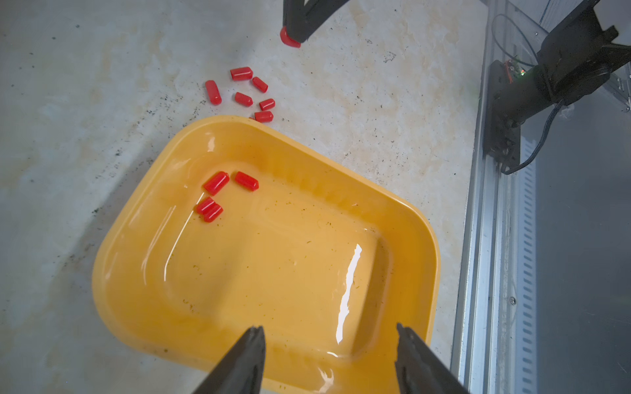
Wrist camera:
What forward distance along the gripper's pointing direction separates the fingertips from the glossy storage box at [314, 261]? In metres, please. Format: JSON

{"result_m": 0.117}

